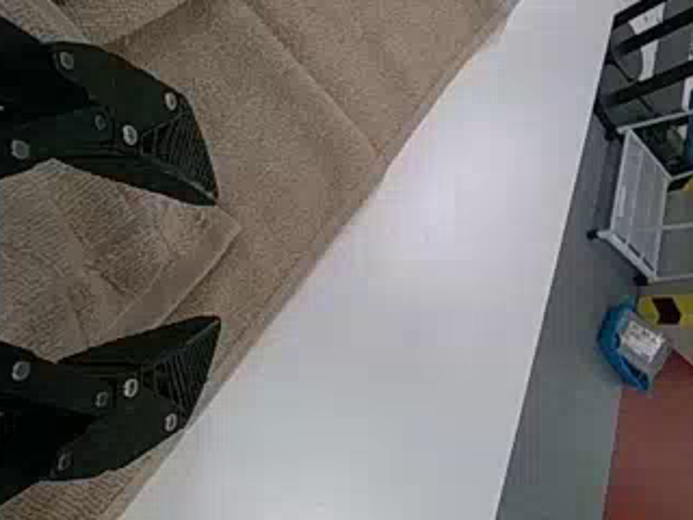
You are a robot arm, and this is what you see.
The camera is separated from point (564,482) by 156.4 cm.
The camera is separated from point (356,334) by 28.1 cm.
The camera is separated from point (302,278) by 25.7 cm.
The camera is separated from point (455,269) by 32.8 cm.
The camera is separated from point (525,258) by 36.6 cm.
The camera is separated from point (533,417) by 151.5 cm.
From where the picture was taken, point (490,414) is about 32.6 cm away.
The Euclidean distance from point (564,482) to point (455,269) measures 160.1 cm.
